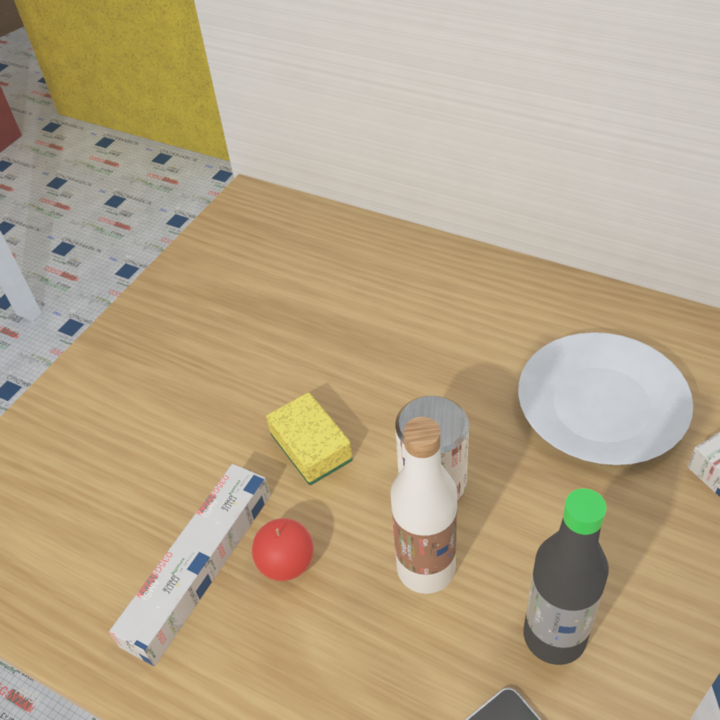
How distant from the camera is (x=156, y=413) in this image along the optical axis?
3.356ft

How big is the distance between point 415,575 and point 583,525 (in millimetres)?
238

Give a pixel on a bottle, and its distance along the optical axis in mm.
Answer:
(567, 582), 677 mm

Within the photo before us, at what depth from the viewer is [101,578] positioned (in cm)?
88.1

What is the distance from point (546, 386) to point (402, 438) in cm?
24.3

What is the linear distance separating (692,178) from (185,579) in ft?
2.32

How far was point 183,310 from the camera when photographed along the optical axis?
44.81 inches

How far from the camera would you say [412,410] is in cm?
85.9

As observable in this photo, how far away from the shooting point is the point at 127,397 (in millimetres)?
1043

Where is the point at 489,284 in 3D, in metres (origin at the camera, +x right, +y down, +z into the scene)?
(0.173, -0.101, 1.128)

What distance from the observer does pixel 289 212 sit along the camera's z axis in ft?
4.14

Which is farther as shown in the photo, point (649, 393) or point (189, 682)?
point (649, 393)

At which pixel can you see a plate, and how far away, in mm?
(605, 398), 983 mm

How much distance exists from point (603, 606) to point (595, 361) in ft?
1.02

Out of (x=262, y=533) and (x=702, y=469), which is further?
(x=702, y=469)

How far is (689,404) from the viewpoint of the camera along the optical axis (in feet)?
3.11

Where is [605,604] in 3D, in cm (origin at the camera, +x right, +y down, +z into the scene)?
(23.9, 23.8, 82.2)

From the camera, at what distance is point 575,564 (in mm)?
667

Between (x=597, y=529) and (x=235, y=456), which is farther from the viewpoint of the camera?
(x=235, y=456)
